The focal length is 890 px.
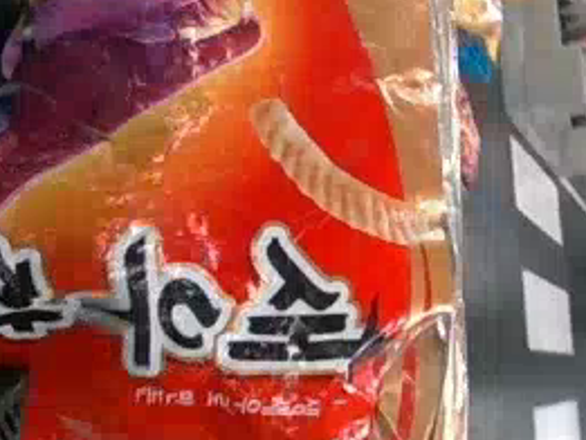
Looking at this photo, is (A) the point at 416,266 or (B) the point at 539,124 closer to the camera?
(A) the point at 416,266

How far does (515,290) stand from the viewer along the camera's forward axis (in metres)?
5.734

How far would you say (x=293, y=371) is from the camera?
17.3 centimetres

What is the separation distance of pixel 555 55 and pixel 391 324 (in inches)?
252.28

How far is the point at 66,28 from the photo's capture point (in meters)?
0.176

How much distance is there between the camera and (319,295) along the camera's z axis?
0.559 ft

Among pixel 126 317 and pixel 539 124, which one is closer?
pixel 126 317

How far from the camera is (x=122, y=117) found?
0.178 metres

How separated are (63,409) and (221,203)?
5.4 centimetres

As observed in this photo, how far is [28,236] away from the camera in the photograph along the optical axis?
0.562ft

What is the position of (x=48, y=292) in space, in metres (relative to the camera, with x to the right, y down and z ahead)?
(-0.047, 0.014, 0.174)

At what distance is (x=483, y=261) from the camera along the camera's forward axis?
202.95 inches

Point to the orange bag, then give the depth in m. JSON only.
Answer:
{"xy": [277, 144], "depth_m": 0.174}

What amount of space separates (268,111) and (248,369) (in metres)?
0.051

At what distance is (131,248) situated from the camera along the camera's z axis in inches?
6.63

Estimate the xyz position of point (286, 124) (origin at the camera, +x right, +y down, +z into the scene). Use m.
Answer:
(-0.001, -0.019, 0.175)

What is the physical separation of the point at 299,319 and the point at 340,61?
0.053m
